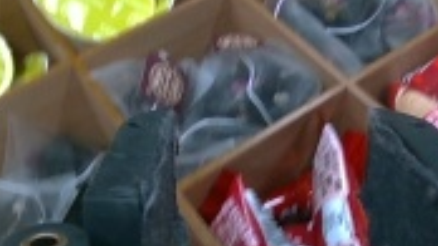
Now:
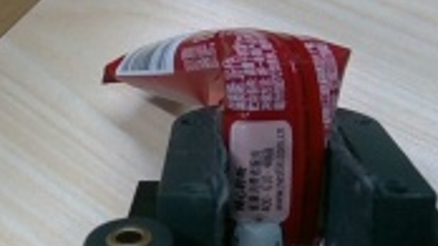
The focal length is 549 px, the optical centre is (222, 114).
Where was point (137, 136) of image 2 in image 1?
out of view
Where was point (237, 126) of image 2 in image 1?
moved
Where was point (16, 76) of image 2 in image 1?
out of view
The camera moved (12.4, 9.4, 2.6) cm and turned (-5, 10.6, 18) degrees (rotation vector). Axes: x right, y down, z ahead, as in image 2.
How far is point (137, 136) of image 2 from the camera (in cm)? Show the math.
In image 1: out of view, so can't triangulate
Depth by eye ≈ 15.6 cm
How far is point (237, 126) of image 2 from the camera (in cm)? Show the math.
In image 1: it moved, so can't triangulate
Depth by eye ≈ 8.2 cm
